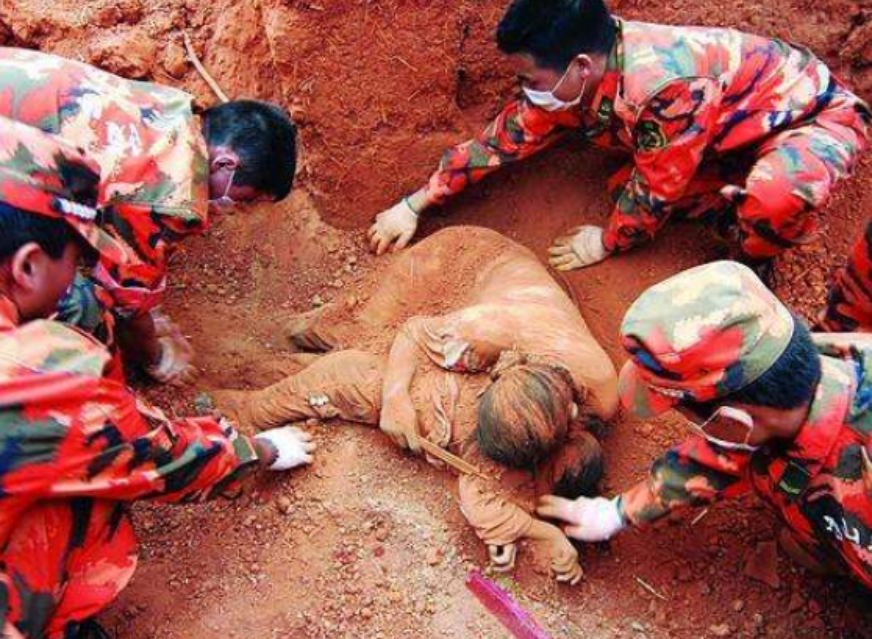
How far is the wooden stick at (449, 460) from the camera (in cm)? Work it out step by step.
Edge pixels: (418, 438), (486, 479)
Actual span ≈ 31.8 cm
Span in the image = sqrt((486 - 418)^2 + (479 - 438)^2) = 79 px
Focal length ≈ 850 px
Distance = focal length * actual span / span in the image = 850 * 31.8 / 79 = 342.2 cm
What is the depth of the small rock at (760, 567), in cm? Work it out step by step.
Edge pixels: (771, 540), (771, 588)
Actual span ≈ 19.4 cm
Span in the image = 588 - 540 = 48 px
Distance = focal length * actual span / span in the image = 850 * 19.4 / 48 = 343.5 cm
